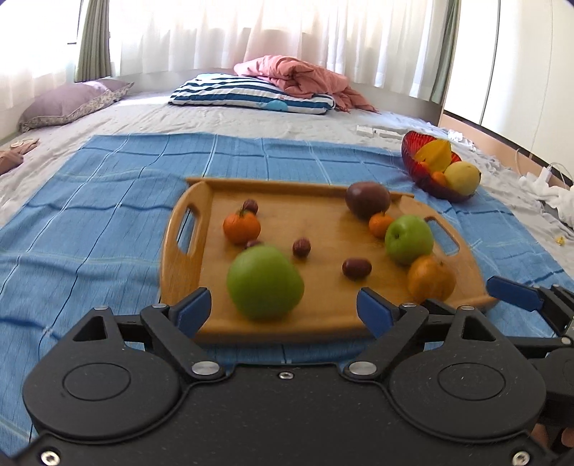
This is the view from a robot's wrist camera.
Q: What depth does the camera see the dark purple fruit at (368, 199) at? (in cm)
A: That's 34.9 cm.
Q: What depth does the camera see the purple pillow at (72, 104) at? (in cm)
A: That's 80.4 cm.
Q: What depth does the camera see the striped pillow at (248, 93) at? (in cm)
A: That's 99.5 cm.
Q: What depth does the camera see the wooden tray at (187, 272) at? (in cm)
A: That's 23.4 cm.
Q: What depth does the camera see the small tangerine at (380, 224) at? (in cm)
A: That's 32.8 cm.
